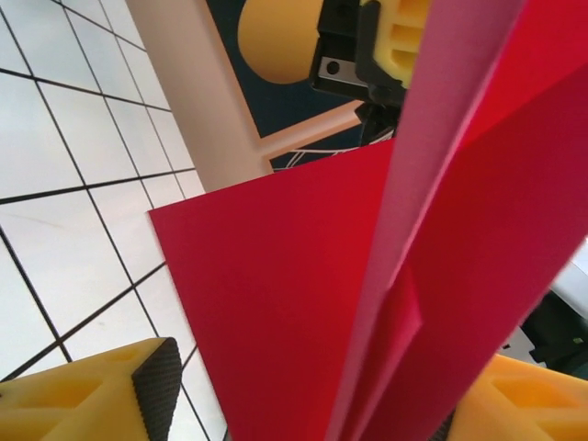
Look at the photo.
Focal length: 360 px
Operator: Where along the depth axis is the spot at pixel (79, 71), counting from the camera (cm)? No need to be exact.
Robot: About 38 centimetres
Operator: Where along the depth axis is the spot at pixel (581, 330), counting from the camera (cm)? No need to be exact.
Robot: About 35 centimetres
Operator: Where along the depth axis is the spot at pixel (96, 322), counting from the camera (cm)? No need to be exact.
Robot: About 28 centimetres
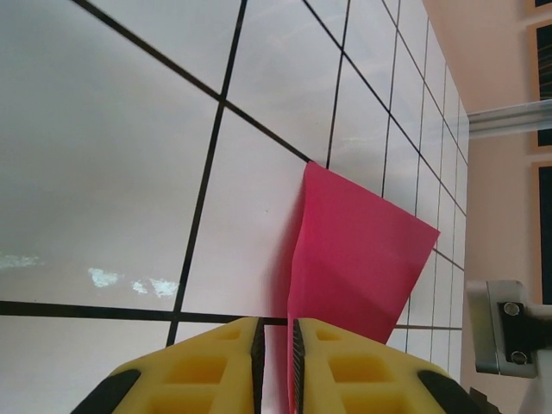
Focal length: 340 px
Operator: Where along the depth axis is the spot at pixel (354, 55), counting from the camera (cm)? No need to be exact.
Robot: About 28 centimetres
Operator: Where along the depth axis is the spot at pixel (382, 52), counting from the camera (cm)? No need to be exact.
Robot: About 32 centimetres
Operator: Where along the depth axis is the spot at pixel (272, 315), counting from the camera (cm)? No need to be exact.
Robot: About 19 centimetres
